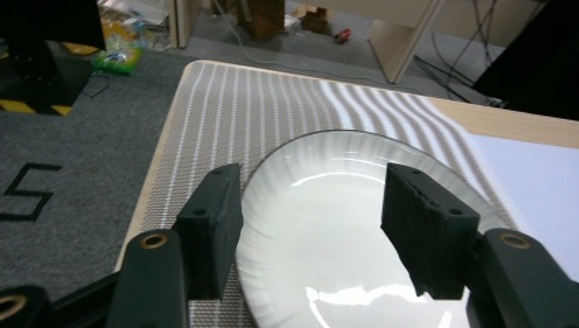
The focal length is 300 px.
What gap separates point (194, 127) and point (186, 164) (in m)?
0.040

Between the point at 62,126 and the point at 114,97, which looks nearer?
the point at 62,126

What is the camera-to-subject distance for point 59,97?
1.095 meters

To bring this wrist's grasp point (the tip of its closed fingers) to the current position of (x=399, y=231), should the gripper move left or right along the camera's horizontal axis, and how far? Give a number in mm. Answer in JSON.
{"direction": "right", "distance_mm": 24}

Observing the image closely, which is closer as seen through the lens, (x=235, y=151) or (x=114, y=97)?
(x=235, y=151)

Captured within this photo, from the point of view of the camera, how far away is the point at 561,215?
266 millimetres

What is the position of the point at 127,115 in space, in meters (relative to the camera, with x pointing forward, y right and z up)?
(1.130, -0.617, 0.188)

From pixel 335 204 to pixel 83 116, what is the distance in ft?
3.886

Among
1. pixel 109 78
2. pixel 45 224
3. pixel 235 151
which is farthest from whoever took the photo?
pixel 109 78

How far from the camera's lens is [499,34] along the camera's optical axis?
57.88 inches

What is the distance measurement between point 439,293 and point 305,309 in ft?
0.347

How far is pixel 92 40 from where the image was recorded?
106.4 centimetres

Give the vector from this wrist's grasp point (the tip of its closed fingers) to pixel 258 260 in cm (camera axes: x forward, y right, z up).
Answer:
(4.9, -2.6, -4.5)

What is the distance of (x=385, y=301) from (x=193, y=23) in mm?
1814

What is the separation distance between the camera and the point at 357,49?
6.422ft

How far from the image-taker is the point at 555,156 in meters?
0.328

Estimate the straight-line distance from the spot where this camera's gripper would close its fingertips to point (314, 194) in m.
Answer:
0.102

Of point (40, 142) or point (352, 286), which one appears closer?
point (352, 286)

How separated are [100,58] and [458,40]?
2150mm

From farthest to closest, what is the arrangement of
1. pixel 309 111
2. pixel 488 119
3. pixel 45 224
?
pixel 45 224 > pixel 488 119 > pixel 309 111

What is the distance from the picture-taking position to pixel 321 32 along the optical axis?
2.007m

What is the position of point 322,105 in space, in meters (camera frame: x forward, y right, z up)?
(0.303, 0.035, 0.060)

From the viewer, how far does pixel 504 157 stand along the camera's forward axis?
30.6 cm

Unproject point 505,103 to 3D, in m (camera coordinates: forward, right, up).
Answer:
(1.452, 1.074, 0.303)

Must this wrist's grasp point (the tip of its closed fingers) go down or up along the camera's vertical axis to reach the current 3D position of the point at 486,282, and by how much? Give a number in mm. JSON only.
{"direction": "down", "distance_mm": 17}

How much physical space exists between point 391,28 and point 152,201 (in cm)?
193.0

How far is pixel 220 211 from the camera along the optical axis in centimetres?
7.4
